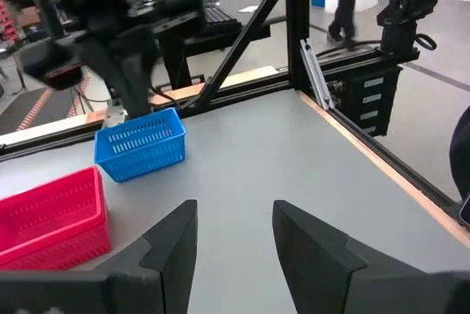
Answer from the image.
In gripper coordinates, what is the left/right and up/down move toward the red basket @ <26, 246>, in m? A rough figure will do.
It's 0.21 m to the left and 0.14 m down in the gripper's frame.

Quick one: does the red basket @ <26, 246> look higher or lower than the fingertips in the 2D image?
In the 2D image, the red basket @ <26, 246> appears lower than the fingertips.

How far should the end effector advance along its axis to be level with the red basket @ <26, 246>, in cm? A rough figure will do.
Estimated 16 cm.

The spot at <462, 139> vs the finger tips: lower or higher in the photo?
The spot at <462, 139> is higher in the photo.

